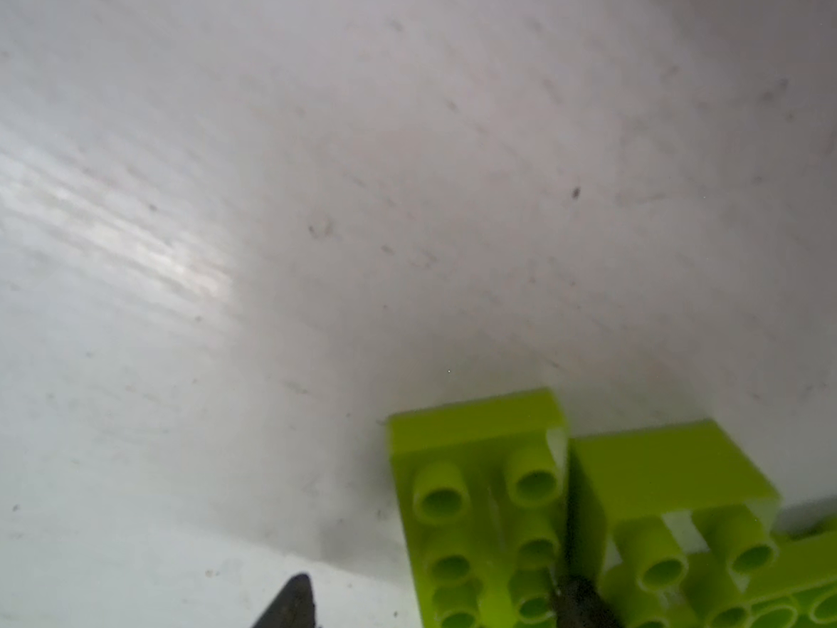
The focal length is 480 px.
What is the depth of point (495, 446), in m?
0.083
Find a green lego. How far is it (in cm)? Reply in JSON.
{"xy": [480, 456], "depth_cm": 8.3}
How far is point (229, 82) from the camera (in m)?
0.064
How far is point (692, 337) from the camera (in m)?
0.092
